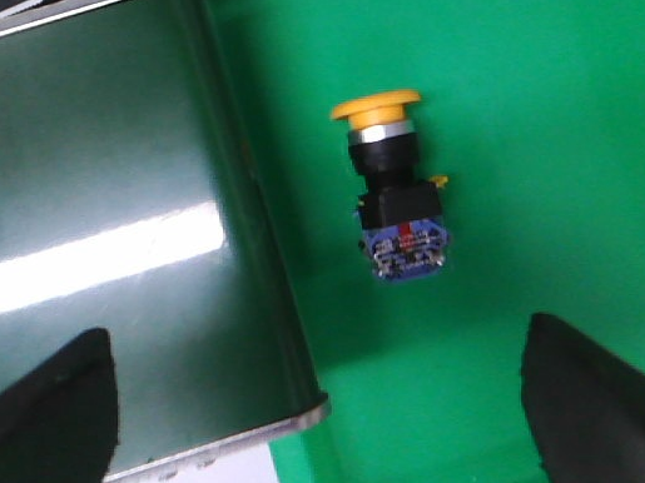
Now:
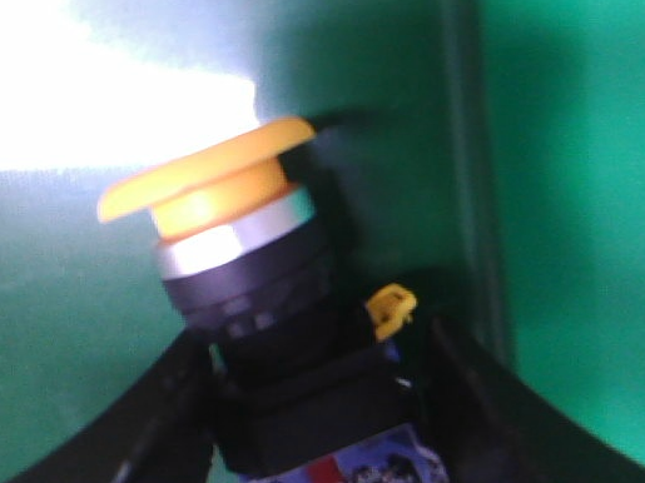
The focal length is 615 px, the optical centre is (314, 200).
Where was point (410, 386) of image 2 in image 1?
on the gripper
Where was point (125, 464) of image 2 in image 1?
on the gripper
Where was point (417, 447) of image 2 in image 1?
on the gripper
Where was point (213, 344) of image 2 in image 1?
on the gripper
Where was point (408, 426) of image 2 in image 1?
on the gripper
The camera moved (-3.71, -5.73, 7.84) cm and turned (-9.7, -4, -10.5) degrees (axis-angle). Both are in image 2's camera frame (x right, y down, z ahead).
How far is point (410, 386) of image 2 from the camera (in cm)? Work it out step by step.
In image 1: it moves with the camera, so can't triangulate
Estimated depth ≈ 9.5 cm
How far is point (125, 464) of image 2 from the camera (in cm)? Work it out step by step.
In image 1: it moves with the camera, so can't triangulate
Estimated depth ≈ 7.1 cm
